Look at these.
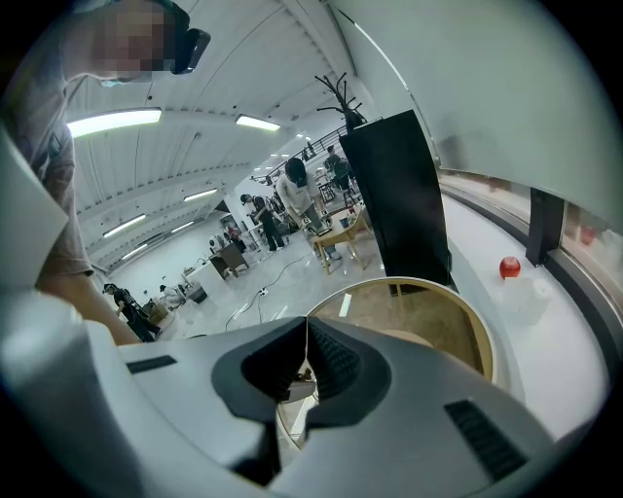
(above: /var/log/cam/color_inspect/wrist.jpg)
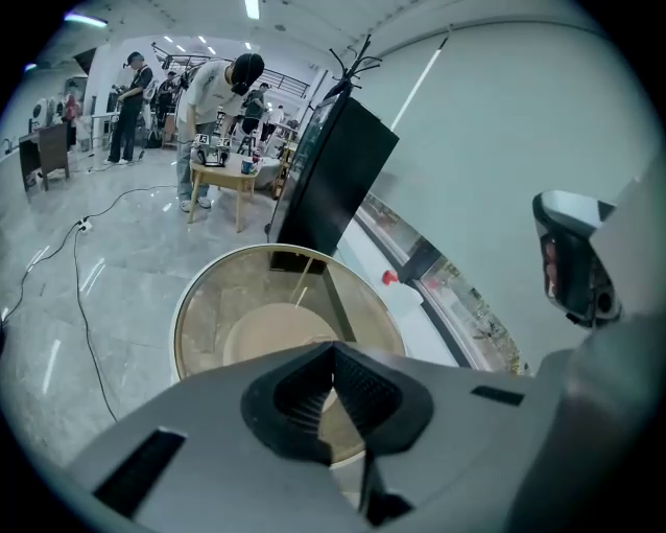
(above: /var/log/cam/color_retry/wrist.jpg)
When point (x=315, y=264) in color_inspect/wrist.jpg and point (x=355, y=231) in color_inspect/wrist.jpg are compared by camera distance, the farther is point (x=315, y=264) in color_inspect/wrist.jpg.
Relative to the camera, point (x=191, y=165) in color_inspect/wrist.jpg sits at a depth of 266 cm.
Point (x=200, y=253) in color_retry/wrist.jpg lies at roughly 86 cm from the camera.
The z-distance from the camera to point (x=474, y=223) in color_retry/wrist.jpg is 54 cm.
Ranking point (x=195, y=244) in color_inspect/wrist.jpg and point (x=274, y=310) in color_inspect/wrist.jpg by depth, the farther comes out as point (x=195, y=244) in color_inspect/wrist.jpg.
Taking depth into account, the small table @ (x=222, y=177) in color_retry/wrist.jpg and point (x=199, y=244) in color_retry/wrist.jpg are 49 cm apart.
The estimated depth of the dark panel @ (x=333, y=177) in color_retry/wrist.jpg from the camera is 74 cm.
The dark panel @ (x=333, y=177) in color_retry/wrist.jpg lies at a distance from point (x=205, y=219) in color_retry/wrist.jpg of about 114 cm.
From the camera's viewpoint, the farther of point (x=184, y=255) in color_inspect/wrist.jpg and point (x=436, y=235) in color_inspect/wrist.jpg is point (x=184, y=255) in color_inspect/wrist.jpg.
